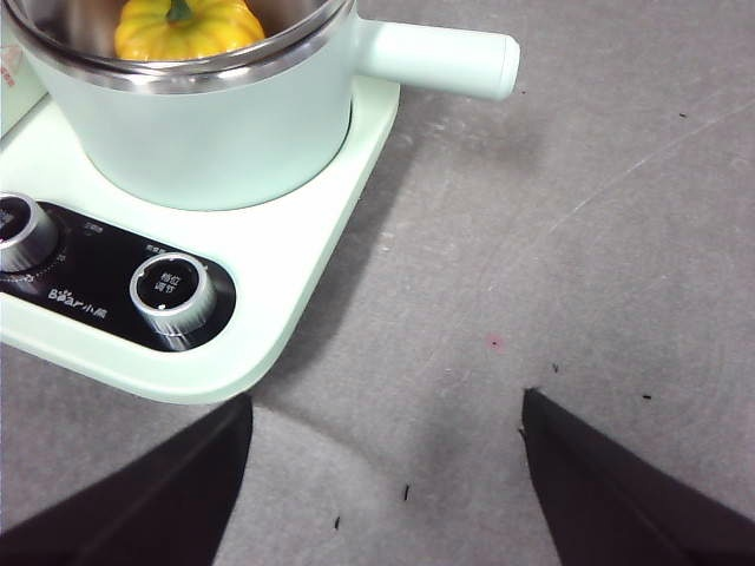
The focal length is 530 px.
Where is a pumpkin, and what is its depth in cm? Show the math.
Position in the image: (188, 25)
Edge pixels: (115, 30), (263, 30)
Apparent size = 263 − 115 = 148 px
True size ≈ 7.5 cm
Depth = focal length × true size ÷ apparent size = 530 × 7.5 ÷ 148 = 26.9 cm
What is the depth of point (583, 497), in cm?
9.1
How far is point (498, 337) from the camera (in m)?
0.32
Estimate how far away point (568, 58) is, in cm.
44.6
